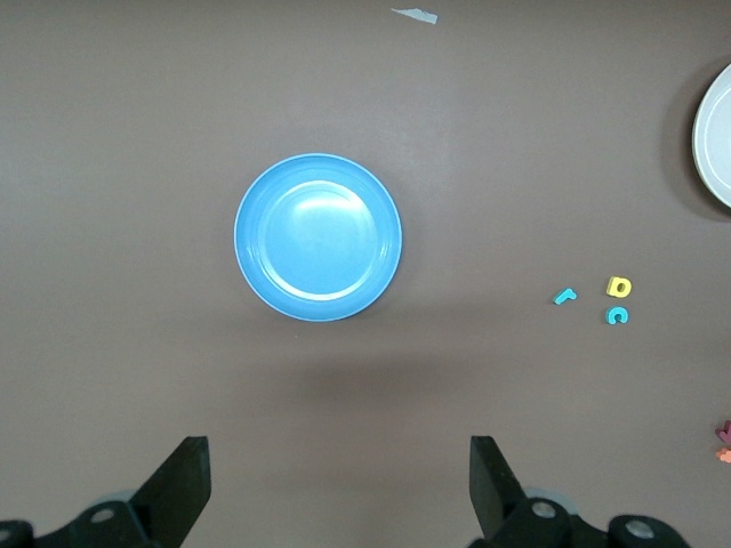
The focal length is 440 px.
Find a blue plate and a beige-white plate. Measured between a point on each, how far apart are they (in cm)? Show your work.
Blue plate: pixel (319, 238), depth ≈ 54.0 cm
Beige-white plate: pixel (713, 138), depth ≈ 52.4 cm
Offset across the image ≈ 48.6 cm
Depth offset = 54.0 − 52.4 = 1.6 cm
Distance = √(offset across the image² + depth offset²) = √(48.6² + 1.6²) = 48.6 cm
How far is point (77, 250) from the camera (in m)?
0.549
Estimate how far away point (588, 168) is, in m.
0.535
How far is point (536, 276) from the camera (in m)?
0.551
